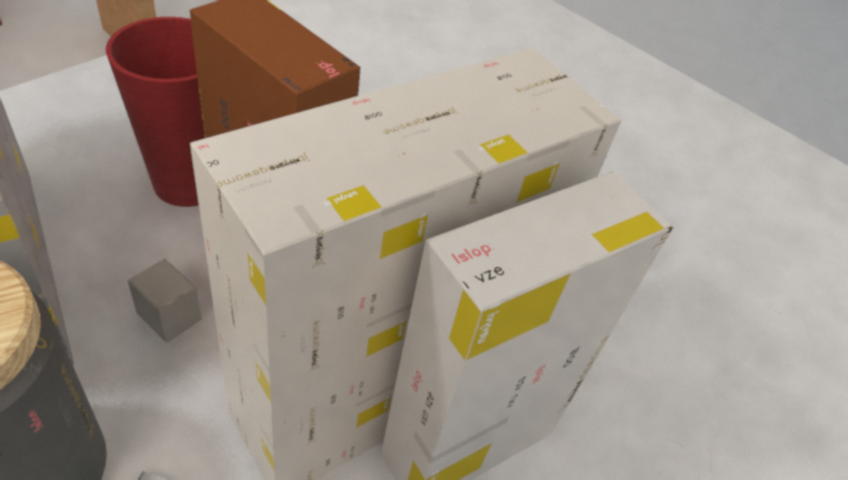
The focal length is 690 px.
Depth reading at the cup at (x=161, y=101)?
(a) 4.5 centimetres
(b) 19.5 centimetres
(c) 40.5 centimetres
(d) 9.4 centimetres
c
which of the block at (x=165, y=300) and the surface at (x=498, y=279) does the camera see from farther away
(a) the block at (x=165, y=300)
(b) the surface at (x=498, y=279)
a
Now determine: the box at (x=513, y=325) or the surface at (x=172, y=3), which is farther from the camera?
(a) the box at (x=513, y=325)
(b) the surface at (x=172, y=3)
b
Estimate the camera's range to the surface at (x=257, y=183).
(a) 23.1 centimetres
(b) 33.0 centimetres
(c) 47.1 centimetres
a
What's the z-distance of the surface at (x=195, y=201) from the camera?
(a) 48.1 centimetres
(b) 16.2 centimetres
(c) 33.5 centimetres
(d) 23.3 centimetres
a
